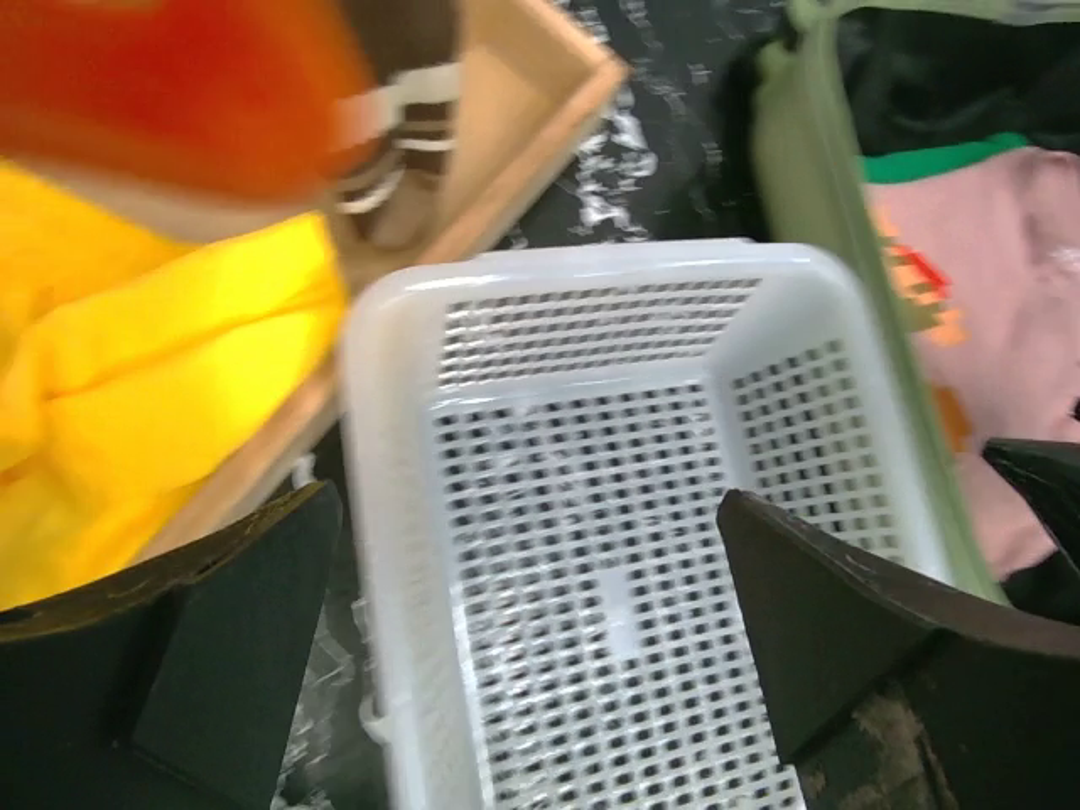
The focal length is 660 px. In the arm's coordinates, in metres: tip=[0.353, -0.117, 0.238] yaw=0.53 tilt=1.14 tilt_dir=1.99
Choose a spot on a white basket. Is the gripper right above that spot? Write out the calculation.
White basket: pixel (561, 409)
Going straight down, the gripper lands at: (435, 545)
Error right in the image ≈ 0.070 m
Error up in the image ≈ 0.082 m
Image right, in the arm's axes = (cos(yaw), sin(yaw)) = (cos(0.53), sin(0.53)) = (0.863, 0.506)
Image up, in the arm's axes = (-sin(yaw), cos(yaw)) = (-0.506, 0.863)
Move = error right × image right + error up × image up = 0.070 × (0.863, 0.506) + 0.082 × (-0.506, 0.863) = (0.019, 0.106) m
Goal = tip + move = (0.353, -0.117) + (0.019, 0.106) = (0.372, -0.011) m
Distance to move = √(0.019² + 0.106²) = 0.108 m
Lined up (within 0.02 m)? 0.108 ≥ 0.02, so no
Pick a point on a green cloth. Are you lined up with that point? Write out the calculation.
Green cloth: pixel (901, 167)
Going straight down, the gripper lands at: (435, 545)
Error right in the image ≈ 0.288 m
Error up in the image ≈ 0.252 m
Image right, in the arm's axes = (cos(yaw), sin(yaw)) = (cos(0.53), sin(0.53)) = (0.863, 0.506)
Image up, in the arm's axes = (-sin(yaw), cos(yaw)) = (-0.506, 0.863)
Move = error right × image right + error up × image up = 0.288 × (0.863, 0.506) + 0.252 × (-0.506, 0.863) = (0.121, 0.363) m
Goal = tip + move = (0.353, -0.117) + (0.121, 0.363) = (0.474, 0.246) m
Distance to move = √(0.121² + 0.363²) = 0.383 m
Lined up (within 0.02 m)? 0.383 ≥ 0.02, so no
